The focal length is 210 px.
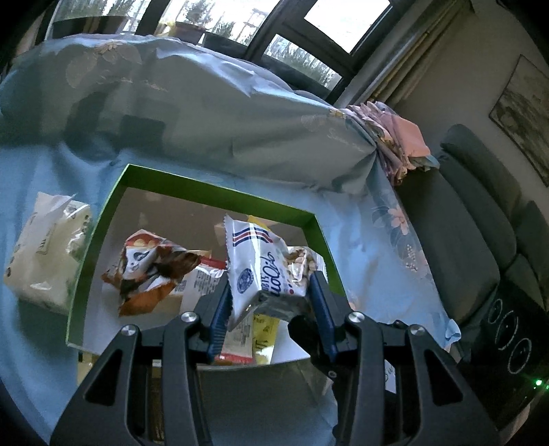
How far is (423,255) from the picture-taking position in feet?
2.072

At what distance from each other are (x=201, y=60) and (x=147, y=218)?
350 millimetres

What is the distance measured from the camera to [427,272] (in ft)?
1.955

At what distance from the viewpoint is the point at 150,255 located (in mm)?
135

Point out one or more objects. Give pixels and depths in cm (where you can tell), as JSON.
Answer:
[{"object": "grey sofa", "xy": [463, 240]}, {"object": "white snack bag", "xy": [261, 264], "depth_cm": 10.5}, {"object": "red-and-white packet", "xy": [206, 278], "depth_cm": 18.3}, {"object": "bulky mound", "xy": [206, 113], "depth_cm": 36.2}, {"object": "green box", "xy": [220, 194], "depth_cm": 25.4}, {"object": "pale bag", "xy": [45, 247]}]

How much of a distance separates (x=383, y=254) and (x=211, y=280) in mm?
483

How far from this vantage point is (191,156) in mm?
375

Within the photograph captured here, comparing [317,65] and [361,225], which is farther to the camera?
[317,65]

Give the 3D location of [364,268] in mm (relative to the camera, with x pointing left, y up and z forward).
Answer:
(-181, -88, 394)

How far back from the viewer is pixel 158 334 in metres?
0.067

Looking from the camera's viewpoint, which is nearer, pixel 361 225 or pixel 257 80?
pixel 257 80

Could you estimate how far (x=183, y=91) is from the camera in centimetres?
31.9

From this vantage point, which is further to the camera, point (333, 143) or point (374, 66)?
point (374, 66)

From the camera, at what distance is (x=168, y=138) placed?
346 mm

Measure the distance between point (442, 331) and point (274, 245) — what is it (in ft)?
2.336

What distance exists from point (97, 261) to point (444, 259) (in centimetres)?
96.6

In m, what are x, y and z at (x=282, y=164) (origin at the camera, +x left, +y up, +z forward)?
(-0.015, 0.144, 0.488)

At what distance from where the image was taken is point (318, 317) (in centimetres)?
8.8
